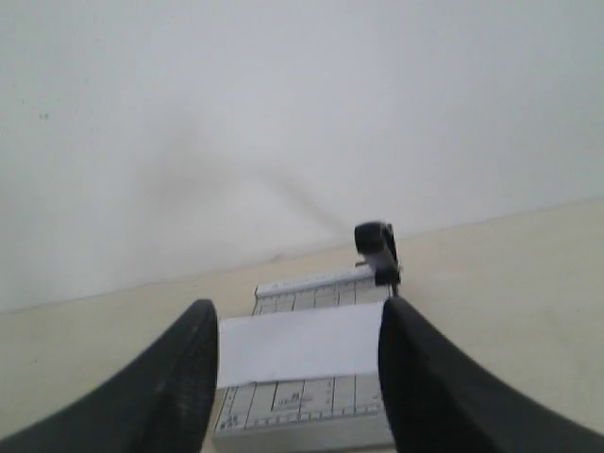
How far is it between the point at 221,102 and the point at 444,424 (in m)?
0.643

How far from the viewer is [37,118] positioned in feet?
2.379

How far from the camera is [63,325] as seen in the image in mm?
797

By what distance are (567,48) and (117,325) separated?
2.458 ft

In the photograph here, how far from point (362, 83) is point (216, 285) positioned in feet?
1.296

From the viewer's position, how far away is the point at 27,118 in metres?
0.727

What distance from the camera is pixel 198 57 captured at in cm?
65.1

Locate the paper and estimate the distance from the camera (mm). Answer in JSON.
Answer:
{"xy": [297, 347], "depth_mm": 505}

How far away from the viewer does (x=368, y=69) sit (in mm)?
629

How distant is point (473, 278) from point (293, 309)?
0.228m

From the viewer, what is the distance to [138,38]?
2.136ft

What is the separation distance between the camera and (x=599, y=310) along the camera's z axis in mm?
480

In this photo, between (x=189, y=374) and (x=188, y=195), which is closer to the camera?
(x=189, y=374)

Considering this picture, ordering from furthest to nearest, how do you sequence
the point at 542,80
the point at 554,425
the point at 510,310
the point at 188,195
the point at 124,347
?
the point at 188,195 → the point at 124,347 → the point at 542,80 → the point at 510,310 → the point at 554,425

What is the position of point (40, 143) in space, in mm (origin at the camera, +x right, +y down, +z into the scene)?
(-413, -99, 744)

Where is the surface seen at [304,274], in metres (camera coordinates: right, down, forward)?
(0.006, 0.105, 0.716)

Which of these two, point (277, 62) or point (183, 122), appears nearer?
point (277, 62)

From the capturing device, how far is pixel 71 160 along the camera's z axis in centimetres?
75.0
